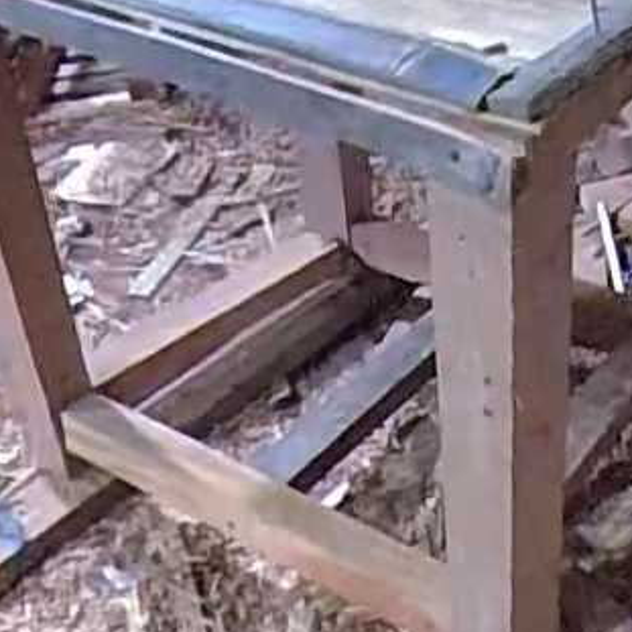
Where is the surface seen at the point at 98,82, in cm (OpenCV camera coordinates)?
(-24.4, -26.4, 133.2)

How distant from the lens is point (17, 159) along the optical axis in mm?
747

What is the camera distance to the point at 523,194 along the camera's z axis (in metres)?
0.41

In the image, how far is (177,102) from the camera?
4.294 ft

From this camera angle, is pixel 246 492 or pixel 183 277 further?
pixel 183 277

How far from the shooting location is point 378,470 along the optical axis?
2.585 feet

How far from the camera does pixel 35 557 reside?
74.2 cm

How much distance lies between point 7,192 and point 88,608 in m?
0.27

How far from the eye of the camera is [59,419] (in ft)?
2.46

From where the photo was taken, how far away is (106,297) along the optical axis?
1.03 m

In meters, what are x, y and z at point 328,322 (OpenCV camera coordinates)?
(0.010, 0.005, 0.923)

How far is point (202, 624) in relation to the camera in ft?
2.27

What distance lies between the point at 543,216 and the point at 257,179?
748 millimetres

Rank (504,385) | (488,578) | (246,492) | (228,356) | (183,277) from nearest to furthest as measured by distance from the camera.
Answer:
1. (504,385)
2. (488,578)
3. (246,492)
4. (228,356)
5. (183,277)

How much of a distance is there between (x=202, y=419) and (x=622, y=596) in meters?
0.33

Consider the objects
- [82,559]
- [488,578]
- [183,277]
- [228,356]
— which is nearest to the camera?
[488,578]

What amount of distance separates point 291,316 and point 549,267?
18.95 inches

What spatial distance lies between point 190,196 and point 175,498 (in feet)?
1.76

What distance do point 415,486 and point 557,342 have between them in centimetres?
33.0

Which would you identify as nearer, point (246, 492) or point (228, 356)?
point (246, 492)

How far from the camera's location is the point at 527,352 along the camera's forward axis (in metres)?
0.47

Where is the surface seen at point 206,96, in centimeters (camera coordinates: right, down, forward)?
(-11.7, -23.6, 126.0)

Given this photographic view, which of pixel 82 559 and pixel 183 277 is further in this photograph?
pixel 183 277
